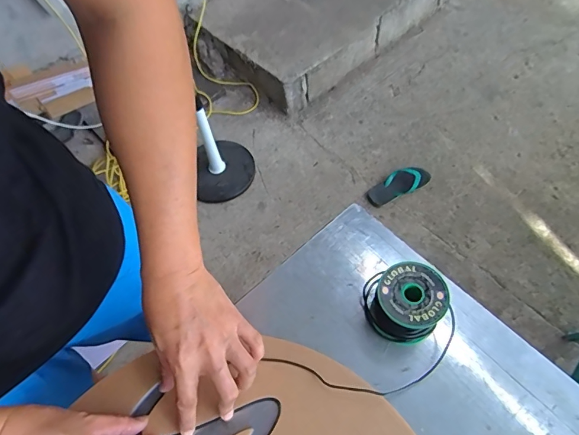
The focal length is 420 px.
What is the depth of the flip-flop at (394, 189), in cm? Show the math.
Edge pixels: (366, 198), (426, 171)
True span ≈ 23.3 cm
Span in the image = √((426 − 366)² + (198 − 171)²) = 66 px
Distance = focal length × true span ÷ span in the image = 420 × 23.3 ÷ 66 = 148.3 cm
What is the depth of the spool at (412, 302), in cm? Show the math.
Edge pixels: (362, 302), (450, 302)
True span ≈ 9.6 cm
Span in the image = 450 − 362 = 88 px
Distance = focal length × true span ÷ span in the image = 420 × 9.6 ÷ 88 = 45.8 cm
